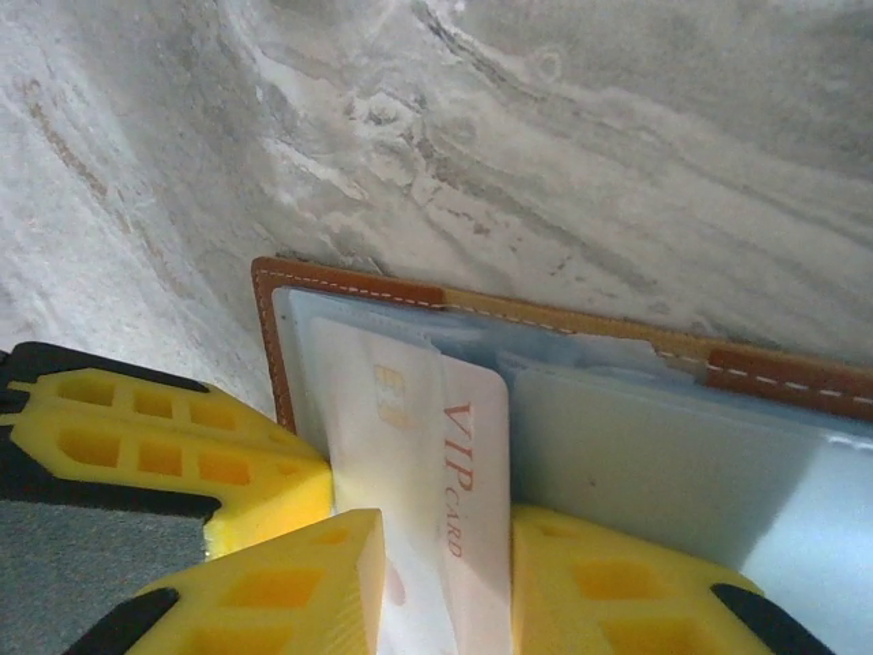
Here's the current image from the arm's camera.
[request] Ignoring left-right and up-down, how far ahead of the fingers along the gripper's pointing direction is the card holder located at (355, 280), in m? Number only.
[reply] 0.031
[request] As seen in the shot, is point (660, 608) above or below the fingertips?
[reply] below
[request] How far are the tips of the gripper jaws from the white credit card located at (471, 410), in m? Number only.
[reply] 0.026
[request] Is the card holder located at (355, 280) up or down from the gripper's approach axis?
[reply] up
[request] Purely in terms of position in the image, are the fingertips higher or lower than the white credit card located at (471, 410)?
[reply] lower
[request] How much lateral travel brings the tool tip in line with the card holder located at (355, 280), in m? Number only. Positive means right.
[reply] -0.017
